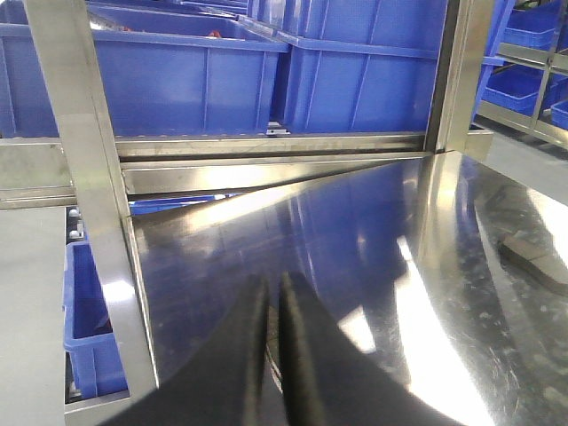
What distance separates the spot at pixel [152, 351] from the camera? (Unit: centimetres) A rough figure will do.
Roughly 41 centimetres.
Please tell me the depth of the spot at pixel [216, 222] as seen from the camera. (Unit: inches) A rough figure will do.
The camera is 24 inches from the spot at pixel [216, 222].
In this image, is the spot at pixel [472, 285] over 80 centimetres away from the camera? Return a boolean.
False
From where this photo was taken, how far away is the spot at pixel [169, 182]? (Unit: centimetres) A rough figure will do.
It's about 65 centimetres away.
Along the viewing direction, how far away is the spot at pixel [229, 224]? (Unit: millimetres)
It's about 616 millimetres away.
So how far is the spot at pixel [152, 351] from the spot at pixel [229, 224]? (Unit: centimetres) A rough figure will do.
That's roughly 24 centimetres.
